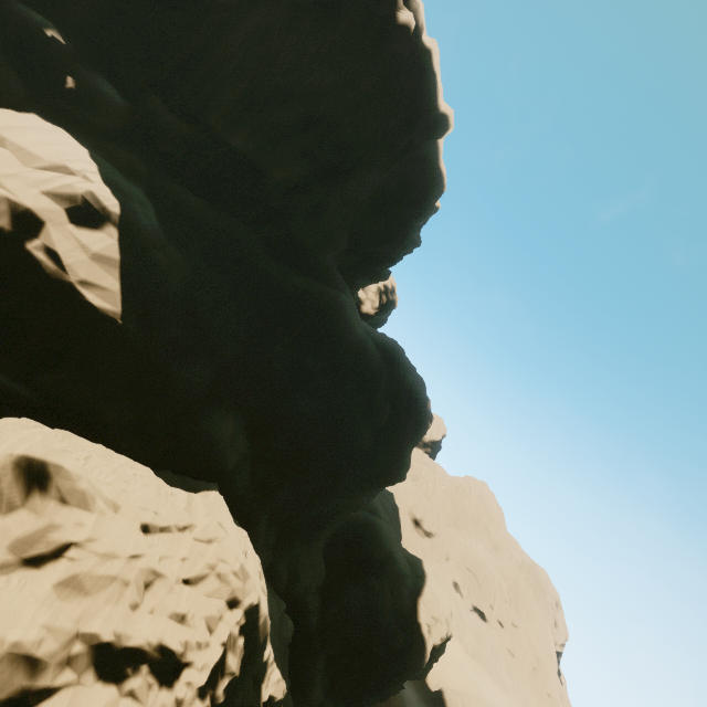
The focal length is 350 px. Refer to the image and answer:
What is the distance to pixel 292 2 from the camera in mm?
20875

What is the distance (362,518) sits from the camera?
3688cm

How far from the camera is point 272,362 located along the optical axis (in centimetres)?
2722

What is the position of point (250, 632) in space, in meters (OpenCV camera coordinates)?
(-3.91, 10.57, 13.39)

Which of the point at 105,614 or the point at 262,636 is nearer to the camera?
the point at 105,614

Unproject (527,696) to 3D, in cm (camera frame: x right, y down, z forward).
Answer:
(2584, 5094, 5250)

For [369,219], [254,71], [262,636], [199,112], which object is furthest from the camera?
[369,219]

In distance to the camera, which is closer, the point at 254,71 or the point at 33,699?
the point at 33,699

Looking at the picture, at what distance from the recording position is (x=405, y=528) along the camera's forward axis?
7231 centimetres

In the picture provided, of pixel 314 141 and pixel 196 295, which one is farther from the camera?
pixel 314 141

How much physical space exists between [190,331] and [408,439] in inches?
793

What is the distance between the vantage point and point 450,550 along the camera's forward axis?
2721 inches

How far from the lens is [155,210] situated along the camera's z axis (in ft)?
68.2

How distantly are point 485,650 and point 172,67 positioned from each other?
264ft

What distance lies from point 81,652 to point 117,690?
5.47ft

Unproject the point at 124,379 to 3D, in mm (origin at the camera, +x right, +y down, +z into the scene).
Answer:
(-11479, 1300, 17703)

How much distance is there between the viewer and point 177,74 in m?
23.1

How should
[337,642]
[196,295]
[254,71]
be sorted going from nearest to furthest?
1. [196,295]
2. [254,71]
3. [337,642]

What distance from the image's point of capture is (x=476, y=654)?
5484 cm

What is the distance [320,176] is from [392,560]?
3638cm

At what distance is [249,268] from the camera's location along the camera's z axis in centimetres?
2634

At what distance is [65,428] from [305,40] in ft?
85.7

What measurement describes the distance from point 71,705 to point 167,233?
799 inches
